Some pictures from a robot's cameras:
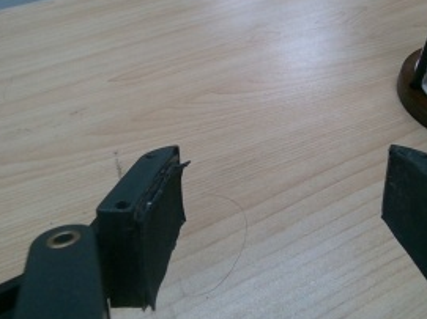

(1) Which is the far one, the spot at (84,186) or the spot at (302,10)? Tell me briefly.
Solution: Farther: the spot at (302,10)
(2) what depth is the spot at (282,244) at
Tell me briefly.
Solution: Estimated at 18.3 cm.
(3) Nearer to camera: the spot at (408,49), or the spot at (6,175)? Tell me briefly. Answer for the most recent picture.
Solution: The spot at (6,175) sits closer.
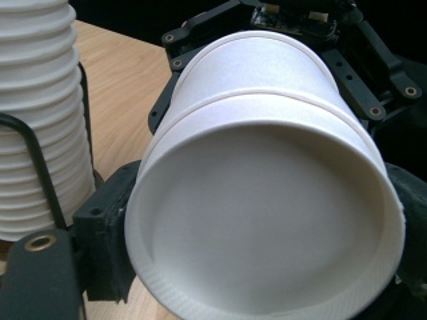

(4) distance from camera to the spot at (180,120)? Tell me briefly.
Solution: The camera is 6.6 cm from the spot at (180,120).
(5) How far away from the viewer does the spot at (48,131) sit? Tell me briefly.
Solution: Estimated at 17.7 cm.
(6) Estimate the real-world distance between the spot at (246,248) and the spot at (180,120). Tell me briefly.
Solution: About 3.6 cm, straight-line.
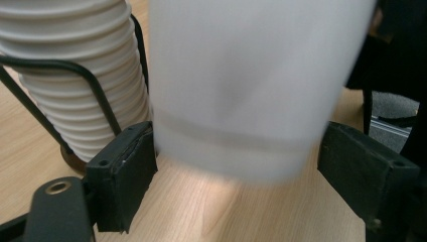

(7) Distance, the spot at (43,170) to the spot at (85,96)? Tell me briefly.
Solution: 12.2 cm
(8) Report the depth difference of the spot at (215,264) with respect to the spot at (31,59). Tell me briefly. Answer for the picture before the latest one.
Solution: Estimated -7.1 cm.
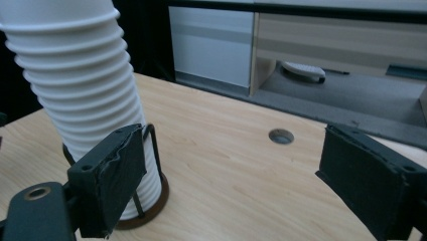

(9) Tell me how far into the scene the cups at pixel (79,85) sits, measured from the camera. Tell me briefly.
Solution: It's 18.2 cm away.
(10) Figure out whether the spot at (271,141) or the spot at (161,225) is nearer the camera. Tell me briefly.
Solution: The nearer one is the spot at (161,225).
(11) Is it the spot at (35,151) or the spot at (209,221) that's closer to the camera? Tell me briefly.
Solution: The spot at (209,221), it seems.
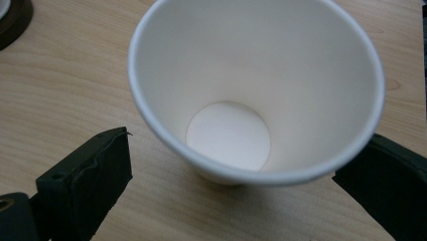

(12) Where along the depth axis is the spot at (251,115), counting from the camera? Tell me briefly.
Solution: About 15.1 cm.
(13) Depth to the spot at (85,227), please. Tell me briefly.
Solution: Close to 6.3 cm.
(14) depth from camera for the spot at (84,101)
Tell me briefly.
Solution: Looks like 16.8 cm.
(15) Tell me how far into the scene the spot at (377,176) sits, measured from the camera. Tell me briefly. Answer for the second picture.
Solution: Its depth is about 6.1 cm.
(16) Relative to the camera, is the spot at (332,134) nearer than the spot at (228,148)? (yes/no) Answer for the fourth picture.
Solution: yes
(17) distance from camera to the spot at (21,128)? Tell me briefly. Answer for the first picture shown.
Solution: About 26.5 cm from the camera.
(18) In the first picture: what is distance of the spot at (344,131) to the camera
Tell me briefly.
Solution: 22.6 cm, roughly.
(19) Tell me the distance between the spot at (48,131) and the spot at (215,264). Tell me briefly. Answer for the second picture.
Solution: ~14.8 cm
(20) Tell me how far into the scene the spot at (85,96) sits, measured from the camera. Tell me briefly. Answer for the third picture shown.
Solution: 15.4 cm, roughly.
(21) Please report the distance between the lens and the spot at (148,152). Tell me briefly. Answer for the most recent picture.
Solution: Depth: 15.3 cm.
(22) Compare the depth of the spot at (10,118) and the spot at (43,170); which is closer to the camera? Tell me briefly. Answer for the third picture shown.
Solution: The spot at (43,170) is nearer the lens.
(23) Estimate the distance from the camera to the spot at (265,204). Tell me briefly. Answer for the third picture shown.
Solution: 20.5 cm from the camera.
